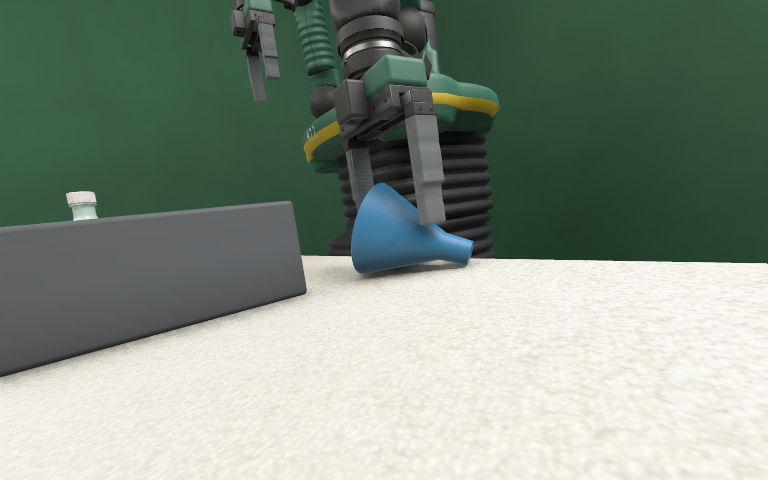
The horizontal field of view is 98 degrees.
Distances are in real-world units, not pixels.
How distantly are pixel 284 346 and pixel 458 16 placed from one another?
180.9cm

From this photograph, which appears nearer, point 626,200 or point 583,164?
point 626,200

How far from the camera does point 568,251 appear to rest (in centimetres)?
133.0

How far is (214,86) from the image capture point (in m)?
1.69

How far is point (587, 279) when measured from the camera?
21.4 centimetres

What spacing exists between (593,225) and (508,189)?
1.237ft

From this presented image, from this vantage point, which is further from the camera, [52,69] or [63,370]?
[52,69]

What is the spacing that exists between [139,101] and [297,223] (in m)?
0.90

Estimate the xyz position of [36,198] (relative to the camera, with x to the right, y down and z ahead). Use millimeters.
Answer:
(-1351, -161, 1302)

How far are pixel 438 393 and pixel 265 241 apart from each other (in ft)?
0.69

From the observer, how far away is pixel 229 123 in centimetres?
172.6

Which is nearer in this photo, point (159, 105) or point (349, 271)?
point (349, 271)

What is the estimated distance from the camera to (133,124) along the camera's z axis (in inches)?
58.64

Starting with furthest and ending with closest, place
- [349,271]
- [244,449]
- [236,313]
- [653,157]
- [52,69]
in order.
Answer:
[52,69] → [653,157] → [349,271] → [236,313] → [244,449]

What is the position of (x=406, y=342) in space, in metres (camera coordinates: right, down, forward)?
(0.010, 0.047, 0.154)

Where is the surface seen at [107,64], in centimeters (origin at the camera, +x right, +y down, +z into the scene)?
(-119.0, -75.6, 144.2)

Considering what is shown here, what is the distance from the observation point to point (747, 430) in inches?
2.94

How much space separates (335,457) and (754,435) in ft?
0.31

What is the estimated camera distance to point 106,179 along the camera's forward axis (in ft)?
4.69

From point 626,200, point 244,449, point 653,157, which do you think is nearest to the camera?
point 244,449

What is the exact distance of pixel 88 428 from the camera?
0.12 metres

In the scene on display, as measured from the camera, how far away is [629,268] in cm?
22.6

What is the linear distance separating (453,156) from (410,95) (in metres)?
0.54
